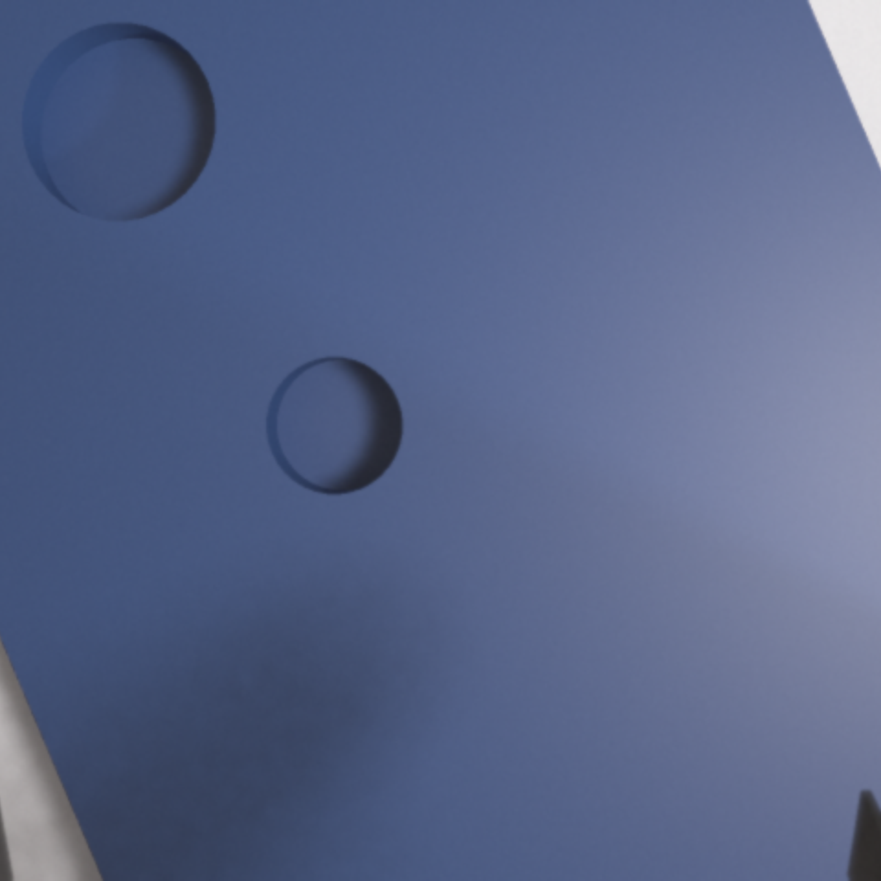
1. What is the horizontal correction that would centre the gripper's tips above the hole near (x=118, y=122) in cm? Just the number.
10.0
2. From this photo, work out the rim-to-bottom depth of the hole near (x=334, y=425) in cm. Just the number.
1.1
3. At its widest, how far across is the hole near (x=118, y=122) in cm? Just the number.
3.2
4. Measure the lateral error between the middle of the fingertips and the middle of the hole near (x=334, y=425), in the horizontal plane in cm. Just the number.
4.0
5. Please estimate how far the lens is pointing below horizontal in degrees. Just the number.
88
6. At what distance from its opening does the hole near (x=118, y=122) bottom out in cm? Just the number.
0.9
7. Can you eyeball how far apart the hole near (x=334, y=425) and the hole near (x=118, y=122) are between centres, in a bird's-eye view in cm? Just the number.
6.0
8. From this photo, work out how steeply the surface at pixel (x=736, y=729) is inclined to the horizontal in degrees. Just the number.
0
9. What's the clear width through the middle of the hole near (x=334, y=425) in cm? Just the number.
2.2
